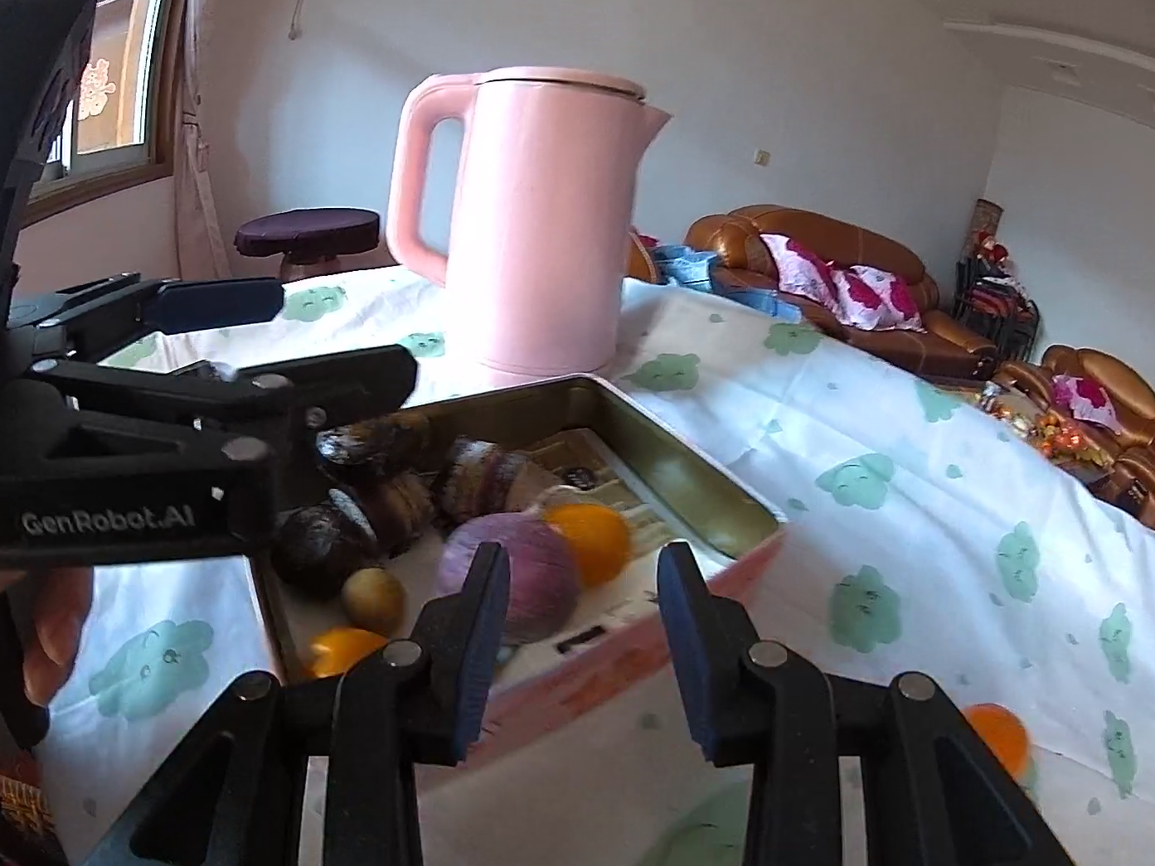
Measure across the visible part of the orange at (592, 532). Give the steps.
Actual size ≈ 3.5 cm
Edge pixels: (575, 502), (617, 575)
Apparent size = sqrt((617 - 575)^2 + (575 - 502)^2) = 84 px
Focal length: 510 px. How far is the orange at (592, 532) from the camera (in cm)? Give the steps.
Distance = focal length * actual size / apparent size = 510 * 3.5 / 84 = 21.2 cm
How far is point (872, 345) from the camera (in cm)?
213.1
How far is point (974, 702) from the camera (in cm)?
16.4
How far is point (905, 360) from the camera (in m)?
2.22
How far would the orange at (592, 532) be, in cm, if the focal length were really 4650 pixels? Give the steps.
Distance = focal length * actual size / apparent size = 4650 * 3.5 / 84 = 193.8 cm
